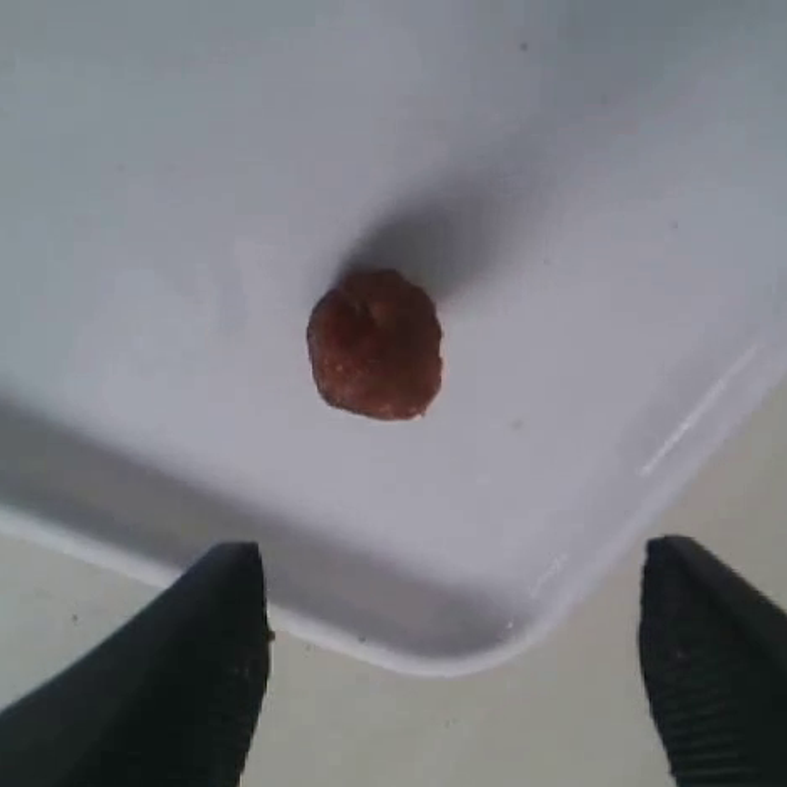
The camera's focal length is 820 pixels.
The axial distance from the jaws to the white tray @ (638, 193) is 6 centimeters.
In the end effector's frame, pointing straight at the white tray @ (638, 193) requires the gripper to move up.
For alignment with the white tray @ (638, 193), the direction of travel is right.
